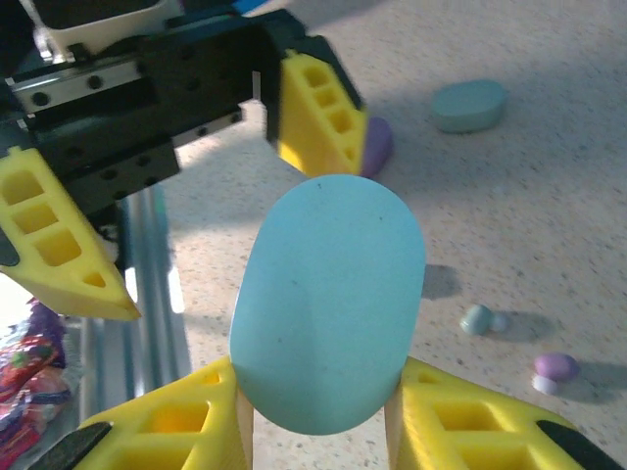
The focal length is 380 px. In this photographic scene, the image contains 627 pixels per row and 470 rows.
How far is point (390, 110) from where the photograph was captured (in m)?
0.38

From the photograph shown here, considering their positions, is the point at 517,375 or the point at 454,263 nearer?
the point at 517,375

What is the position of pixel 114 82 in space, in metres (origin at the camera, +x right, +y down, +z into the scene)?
(-0.081, -0.063, 0.154)

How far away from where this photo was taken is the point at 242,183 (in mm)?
394

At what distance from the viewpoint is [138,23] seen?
15.0 centimetres

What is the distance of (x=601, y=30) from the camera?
0.34 meters

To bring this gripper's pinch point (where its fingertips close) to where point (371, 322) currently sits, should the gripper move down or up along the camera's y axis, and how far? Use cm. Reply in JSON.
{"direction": "up", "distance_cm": 1.7}

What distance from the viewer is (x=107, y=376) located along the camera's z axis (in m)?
0.33

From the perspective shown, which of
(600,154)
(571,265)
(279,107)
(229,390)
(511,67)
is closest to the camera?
(229,390)

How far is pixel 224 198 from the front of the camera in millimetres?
392

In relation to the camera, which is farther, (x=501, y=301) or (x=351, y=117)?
(x=501, y=301)

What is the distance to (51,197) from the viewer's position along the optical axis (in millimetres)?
125

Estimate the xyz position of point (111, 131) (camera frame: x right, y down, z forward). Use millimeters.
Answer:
(-87, -46, 162)

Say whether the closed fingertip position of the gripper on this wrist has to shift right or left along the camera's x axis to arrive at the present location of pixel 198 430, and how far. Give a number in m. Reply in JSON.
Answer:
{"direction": "left", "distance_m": 0.023}

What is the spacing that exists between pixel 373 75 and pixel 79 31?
1.068 feet

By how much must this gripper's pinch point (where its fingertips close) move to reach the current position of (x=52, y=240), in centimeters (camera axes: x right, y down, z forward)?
(-8.6, -3.4, 2.9)

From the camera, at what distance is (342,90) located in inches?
6.55

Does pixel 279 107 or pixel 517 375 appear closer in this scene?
pixel 279 107

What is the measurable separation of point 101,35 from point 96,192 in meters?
0.07

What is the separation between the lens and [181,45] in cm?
15.4

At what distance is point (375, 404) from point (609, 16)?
17.16 inches

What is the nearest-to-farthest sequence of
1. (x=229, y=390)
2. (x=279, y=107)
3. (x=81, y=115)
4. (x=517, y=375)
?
(x=229, y=390) < (x=81, y=115) < (x=279, y=107) < (x=517, y=375)

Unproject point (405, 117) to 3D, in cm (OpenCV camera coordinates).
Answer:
(8.6, -11.6, 36.5)

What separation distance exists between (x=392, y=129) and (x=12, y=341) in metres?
0.38

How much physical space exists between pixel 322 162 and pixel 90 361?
30.3 centimetres

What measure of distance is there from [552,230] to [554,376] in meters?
0.10

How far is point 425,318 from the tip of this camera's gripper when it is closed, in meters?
0.19
